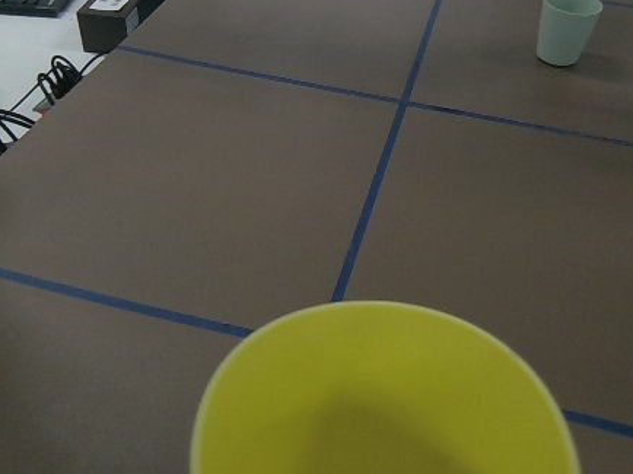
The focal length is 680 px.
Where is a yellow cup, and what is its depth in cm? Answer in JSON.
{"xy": [360, 422], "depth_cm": 16.9}
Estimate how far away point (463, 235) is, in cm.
67.3
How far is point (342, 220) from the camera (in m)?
0.681
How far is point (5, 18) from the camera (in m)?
1.160
